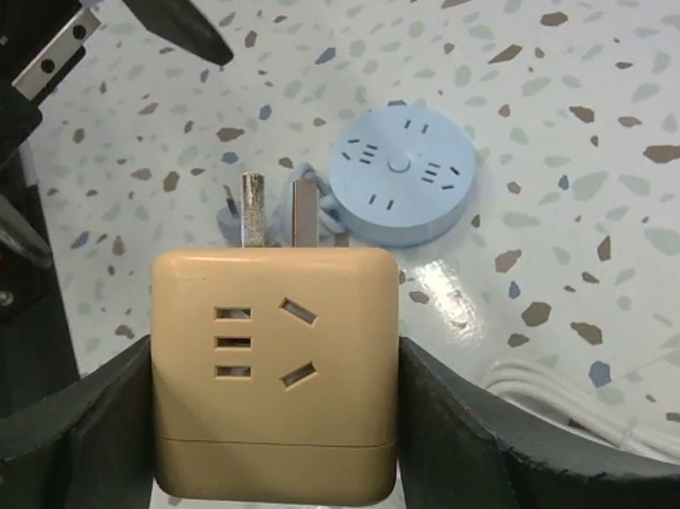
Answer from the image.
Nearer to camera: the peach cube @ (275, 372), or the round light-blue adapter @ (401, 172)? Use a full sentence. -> Of the peach cube @ (275, 372) and the round light-blue adapter @ (401, 172), the camera is closer to the peach cube.
